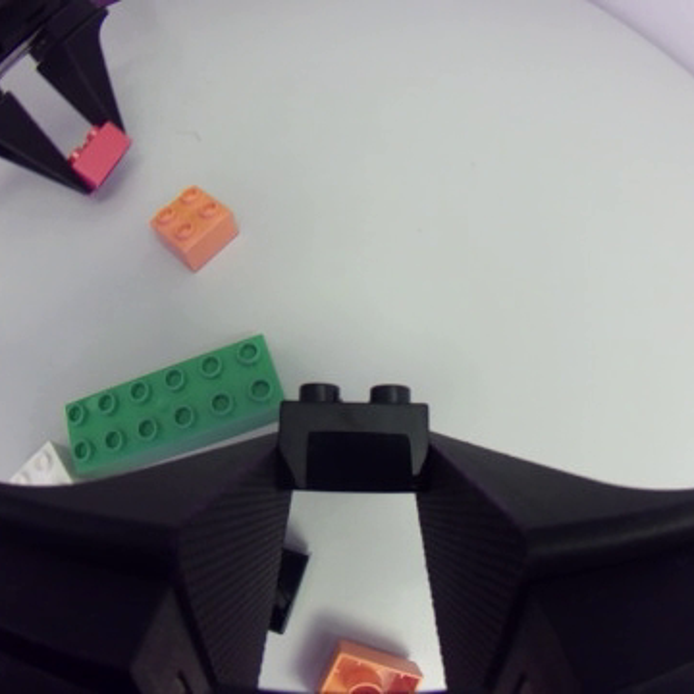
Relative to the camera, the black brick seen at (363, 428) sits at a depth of 9.7 cm.
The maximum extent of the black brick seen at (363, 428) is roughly 3.4 cm.
